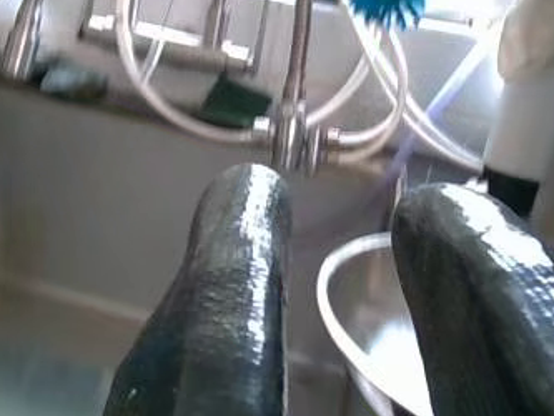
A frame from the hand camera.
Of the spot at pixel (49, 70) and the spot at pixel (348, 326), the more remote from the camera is the spot at pixel (49, 70).
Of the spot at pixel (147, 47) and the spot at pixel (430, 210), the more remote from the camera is the spot at pixel (147, 47).
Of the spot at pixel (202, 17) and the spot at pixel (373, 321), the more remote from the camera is the spot at pixel (202, 17).
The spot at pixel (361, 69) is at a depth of 64.6 cm.
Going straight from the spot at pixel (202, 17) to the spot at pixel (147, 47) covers 7.5 cm.
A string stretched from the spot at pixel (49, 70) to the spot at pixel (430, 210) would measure 68.1 cm.
